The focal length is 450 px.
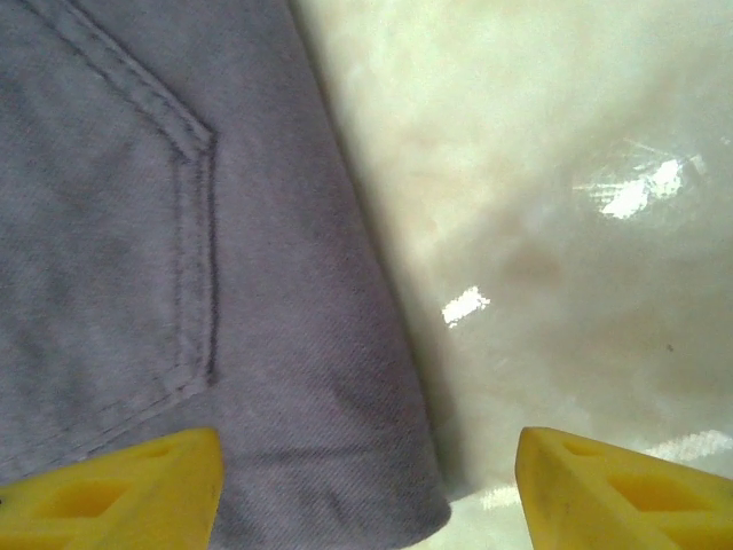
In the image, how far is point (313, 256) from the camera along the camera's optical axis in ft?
0.43

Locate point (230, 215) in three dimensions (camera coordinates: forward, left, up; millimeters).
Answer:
(139, 42, 20)

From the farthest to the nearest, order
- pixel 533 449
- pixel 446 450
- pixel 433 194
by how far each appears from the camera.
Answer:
pixel 446 450 → pixel 433 194 → pixel 533 449

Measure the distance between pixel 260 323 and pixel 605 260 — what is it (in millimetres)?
96

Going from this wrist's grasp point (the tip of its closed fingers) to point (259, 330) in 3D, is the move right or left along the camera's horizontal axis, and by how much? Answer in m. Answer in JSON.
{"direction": "left", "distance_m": 0.033}

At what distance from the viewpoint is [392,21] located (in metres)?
0.12

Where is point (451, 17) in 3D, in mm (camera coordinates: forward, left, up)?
(109, -21, 64)

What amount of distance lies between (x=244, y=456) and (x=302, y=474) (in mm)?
21

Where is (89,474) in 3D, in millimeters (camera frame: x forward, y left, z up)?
(71, 44, -31)

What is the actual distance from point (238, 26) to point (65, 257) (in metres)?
0.11

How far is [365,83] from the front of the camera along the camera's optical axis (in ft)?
0.42

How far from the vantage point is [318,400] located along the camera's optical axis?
132 mm

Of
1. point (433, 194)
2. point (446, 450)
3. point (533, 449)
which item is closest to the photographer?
point (533, 449)

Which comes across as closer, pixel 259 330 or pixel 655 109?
pixel 655 109

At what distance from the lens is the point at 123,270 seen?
164 mm

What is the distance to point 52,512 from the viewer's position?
0.213 feet

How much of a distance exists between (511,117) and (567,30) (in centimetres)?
2.1

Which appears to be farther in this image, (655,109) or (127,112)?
(127,112)

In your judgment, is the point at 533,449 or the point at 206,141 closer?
the point at 533,449

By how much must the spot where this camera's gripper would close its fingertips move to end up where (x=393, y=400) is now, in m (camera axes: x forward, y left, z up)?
(0.039, -0.007, 0.000)

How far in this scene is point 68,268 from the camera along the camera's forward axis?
171 millimetres

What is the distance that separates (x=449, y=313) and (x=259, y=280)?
58 millimetres

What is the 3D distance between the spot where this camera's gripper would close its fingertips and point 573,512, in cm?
3.9

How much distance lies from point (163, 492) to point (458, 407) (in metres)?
0.09

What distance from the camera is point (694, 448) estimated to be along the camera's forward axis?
0.335ft

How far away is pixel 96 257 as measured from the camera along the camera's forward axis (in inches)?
6.60

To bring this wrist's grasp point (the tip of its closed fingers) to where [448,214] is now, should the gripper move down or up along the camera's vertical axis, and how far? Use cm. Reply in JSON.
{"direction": "up", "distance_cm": 5.3}
